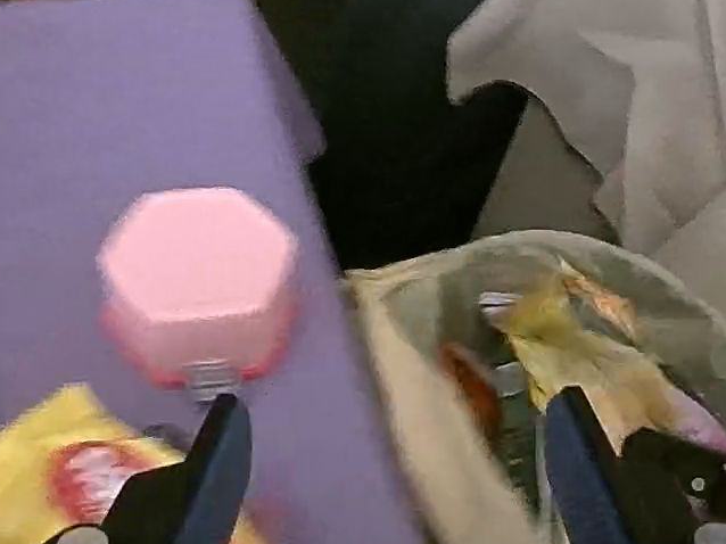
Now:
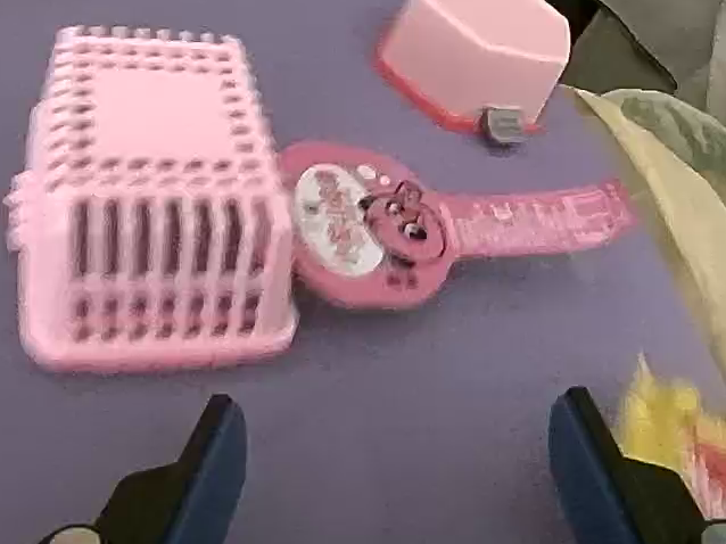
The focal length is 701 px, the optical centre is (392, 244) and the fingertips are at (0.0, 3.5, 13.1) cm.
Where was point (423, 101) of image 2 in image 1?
[139, 362]
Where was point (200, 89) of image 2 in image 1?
out of view
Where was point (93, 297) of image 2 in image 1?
out of view
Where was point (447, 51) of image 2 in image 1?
[131, 324]
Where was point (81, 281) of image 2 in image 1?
out of view
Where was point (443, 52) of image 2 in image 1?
[130, 324]
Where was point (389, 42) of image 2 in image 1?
[105, 306]
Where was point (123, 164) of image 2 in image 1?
out of view
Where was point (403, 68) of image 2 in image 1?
[119, 331]
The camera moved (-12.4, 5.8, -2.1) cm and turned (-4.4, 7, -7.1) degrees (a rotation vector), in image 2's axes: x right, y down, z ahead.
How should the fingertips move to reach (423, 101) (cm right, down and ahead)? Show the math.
In image 1: (139, 362)
Lens distortion: large, but it has little effect on this depth
Corrected for the turn = (139, 362) rotated by (4.4, -7, 7.1) degrees = (30, 273)
Disparity in x = 30 − 423 = -393 px
Pixels from centre = 30 − 392 = -362 px
Depth = (focal length × move right − pixels from centre × move ahead) ÷ disparity = (701 × (-12.4) − (-362) × (-2.1)) ÷ (-393) = (-8692.4 − 760.2) ÷ (-393) = -9452.6 ÷ (-393) = 24.1 cm
Right of the camera = (x − centre x) × depth ÷ focal length = (423 − 392) × 24.1 ÷ 701 = 1.1 cm
Down from the camera = (y − centre y) × depth ÷ focal length = (101 − 244) × 24.1 ÷ 701 = -4.9 cm
From the fingertips = (right, down, depth) − fingertips = (1.1, -4.9, 24.1) − (0.0, 3.5, 13.1) = (1.1, -8.4, 11.0) cm
If I closed now, would that point be between the fingertips? no
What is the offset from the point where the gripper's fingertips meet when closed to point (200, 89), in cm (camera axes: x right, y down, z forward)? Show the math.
In image 1: out of view, so can't triangulate
Estimated depth ≈ 14.9 cm
Right of the camera ≈ -4.3 cm
Down from the camera ≈ -3.4 cm
From the fingertips = (right, down, depth) − fingertips = (-4.3, -3.4, 14.9) − (0.0, 3.5, 13.1) = (-4.3, -6.9, 1.8) cm
If I closed now, would that point be between the fingertips? no
